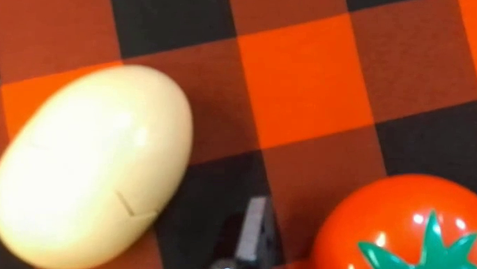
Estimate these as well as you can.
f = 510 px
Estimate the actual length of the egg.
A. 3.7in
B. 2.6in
B.
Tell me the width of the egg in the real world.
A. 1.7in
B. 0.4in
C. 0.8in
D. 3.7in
A.
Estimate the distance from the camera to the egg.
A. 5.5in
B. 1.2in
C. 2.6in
A.
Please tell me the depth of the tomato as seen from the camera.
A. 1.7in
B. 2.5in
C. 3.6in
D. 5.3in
D.
